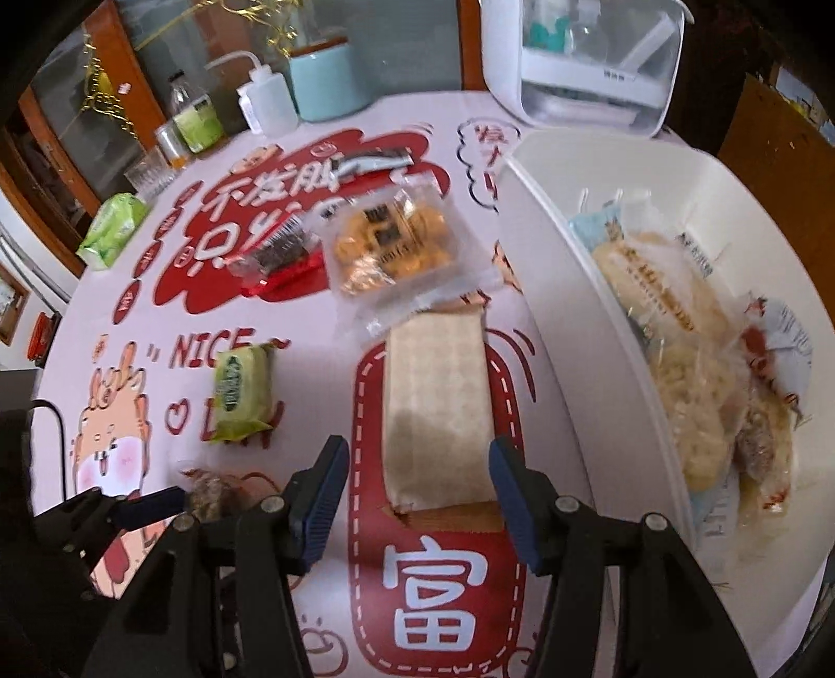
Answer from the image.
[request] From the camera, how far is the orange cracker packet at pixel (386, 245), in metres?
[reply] 0.185 metres.
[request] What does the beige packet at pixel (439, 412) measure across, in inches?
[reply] 2.3 inches.
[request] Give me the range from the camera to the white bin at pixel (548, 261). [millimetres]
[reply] 140 millimetres.
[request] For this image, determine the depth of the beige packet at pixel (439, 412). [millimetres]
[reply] 163 millimetres.
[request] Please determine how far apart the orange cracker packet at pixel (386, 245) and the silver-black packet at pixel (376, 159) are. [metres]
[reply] 0.162 metres.
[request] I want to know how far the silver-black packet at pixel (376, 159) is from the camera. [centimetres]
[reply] 27.6 centimetres.
